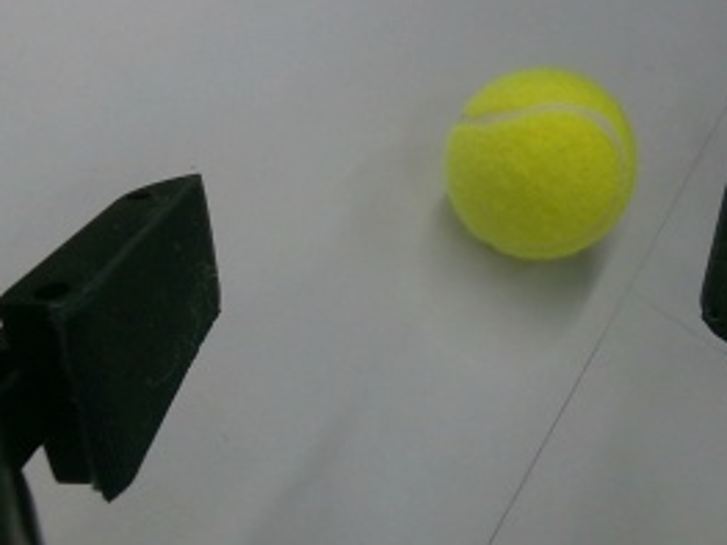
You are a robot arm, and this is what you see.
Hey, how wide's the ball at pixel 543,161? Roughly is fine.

about 6 centimetres

